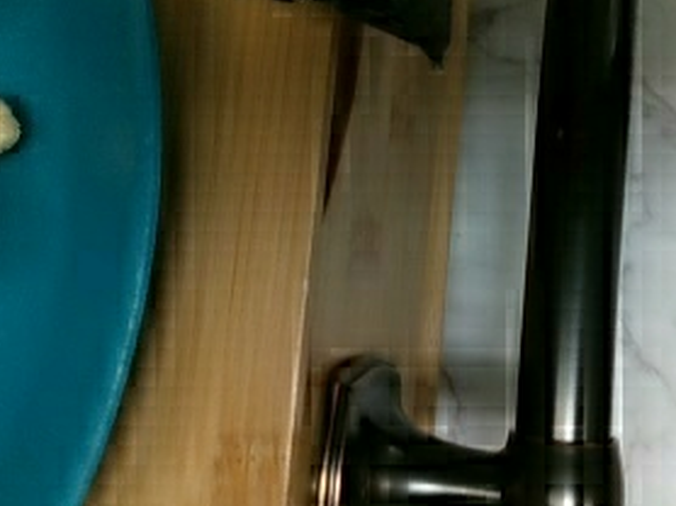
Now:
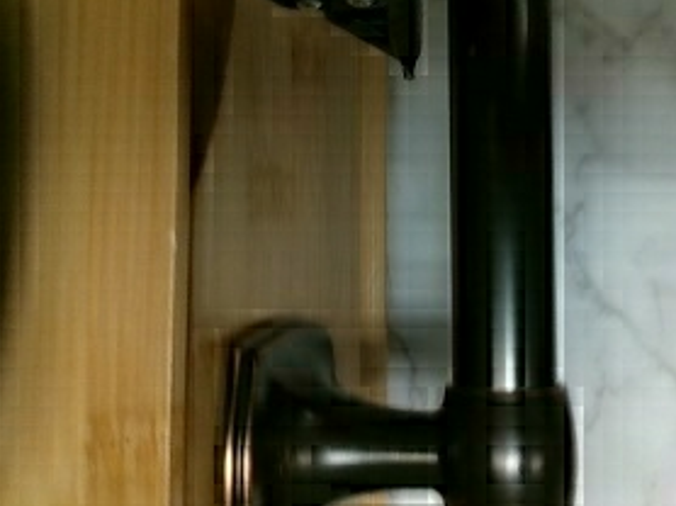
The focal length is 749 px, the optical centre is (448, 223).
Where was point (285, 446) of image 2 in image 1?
[367, 470]
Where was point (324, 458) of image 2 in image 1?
[400, 486]
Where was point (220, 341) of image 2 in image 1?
[321, 374]
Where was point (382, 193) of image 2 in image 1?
[445, 239]
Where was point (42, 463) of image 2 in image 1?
[175, 472]
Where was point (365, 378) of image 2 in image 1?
[419, 416]
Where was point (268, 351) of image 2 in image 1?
[358, 388]
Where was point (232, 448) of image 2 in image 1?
[326, 470]
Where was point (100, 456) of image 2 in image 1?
[227, 470]
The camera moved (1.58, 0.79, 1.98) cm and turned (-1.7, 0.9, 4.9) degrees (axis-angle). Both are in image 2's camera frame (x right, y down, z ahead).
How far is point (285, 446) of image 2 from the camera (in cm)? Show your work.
In image 1: (367, 470)
Lens distortion: small
Without the rotation = (367, 470) rotated by (1.7, -0.9, -4.9) degrees = (376, 452)
Shift in x = 376 - 285 = 91 px
Pixels from centre = 376 - 448 = -72 px
Depth = (focal length · move right - pixels from centre · move ahead) / shift = (749 · 1.58 - (-72) · 1.98) / 91 = (1183.42 - (-142.56)) / 91 = 1325.98 / 91 = 14.6 cm
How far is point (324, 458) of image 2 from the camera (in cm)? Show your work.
In image 1: (400, 486)
Lens distortion: small
Without the rotation = (400, 486) rotated by (1.7, -0.9, -4.9) degrees = (410, 465)
Shift in x = 410 - 324 = 86 px
Pixels from centre = 410 - 448 = -38 px
Depth = (focal length · move right - pixels from centre · move ahead) / shift = (749 · 1.58 - (-38) · 1.98) / 86 = (1183.42 - (-75.24)) / 86 = 1258.66 / 86 = 14.6 cm
